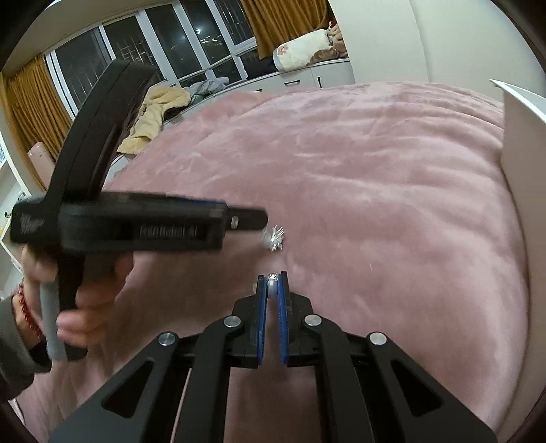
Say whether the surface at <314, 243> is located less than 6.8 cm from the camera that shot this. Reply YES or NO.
NO
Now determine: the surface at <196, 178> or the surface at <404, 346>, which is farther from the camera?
the surface at <196, 178>
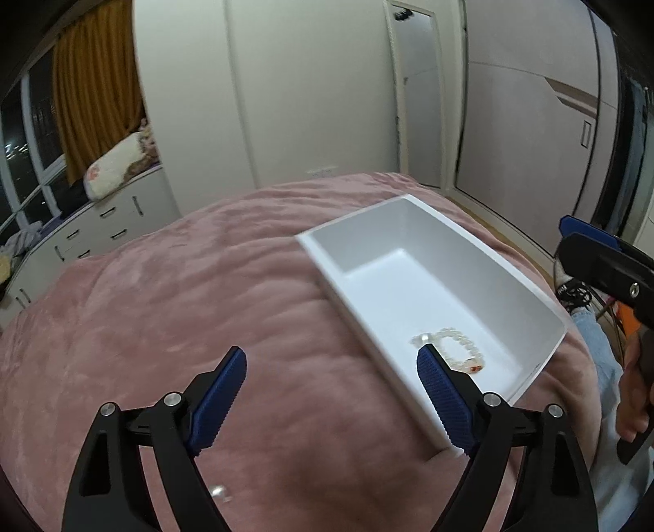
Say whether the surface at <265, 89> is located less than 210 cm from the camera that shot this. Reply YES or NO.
YES
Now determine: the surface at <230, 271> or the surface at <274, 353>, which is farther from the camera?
the surface at <230, 271>
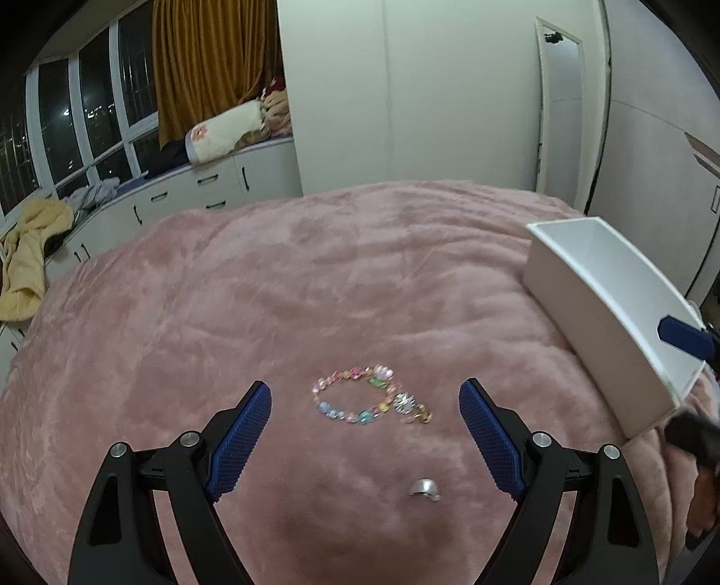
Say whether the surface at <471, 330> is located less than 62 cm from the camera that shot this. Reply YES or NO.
YES
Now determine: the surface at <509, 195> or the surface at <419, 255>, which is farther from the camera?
the surface at <509, 195>
